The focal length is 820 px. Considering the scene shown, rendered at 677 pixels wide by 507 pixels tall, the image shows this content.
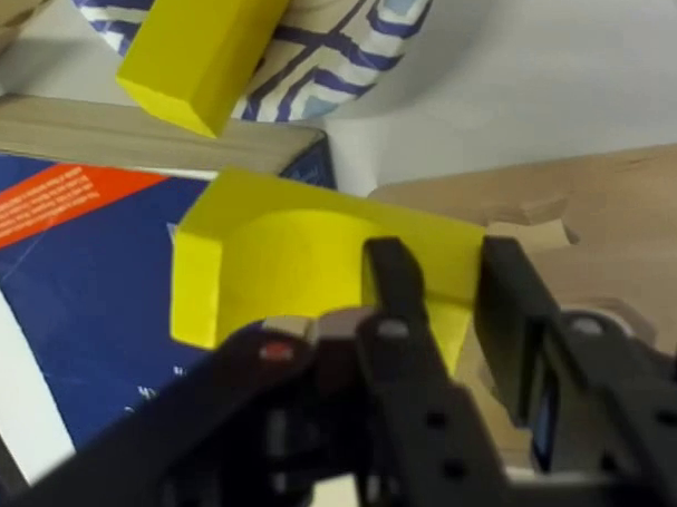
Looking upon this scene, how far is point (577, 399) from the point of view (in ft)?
0.393

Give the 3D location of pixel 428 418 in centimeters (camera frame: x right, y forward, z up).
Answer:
(1.1, 10.0, -2.0)

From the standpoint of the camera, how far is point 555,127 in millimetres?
265

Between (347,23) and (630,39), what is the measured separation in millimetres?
85

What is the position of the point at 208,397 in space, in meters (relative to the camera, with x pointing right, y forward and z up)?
(-0.017, 0.109, -0.019)

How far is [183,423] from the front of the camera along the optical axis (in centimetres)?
10.3

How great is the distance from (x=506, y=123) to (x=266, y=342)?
17.5 cm

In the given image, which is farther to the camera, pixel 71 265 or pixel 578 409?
pixel 71 265

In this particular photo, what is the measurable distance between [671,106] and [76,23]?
23.5cm

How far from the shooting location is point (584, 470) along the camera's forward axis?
11.6 cm

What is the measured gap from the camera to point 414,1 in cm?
22.6

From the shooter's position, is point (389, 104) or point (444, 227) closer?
point (444, 227)

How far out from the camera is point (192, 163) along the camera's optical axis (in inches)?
12.29

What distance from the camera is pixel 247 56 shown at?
268 millimetres

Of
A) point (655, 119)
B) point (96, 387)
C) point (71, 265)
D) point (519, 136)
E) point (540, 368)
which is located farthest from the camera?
point (96, 387)

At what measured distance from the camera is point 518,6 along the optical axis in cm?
24.7

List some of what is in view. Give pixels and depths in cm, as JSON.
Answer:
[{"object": "held block", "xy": [301, 261], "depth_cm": 17.9}]

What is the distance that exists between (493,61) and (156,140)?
14.4 centimetres
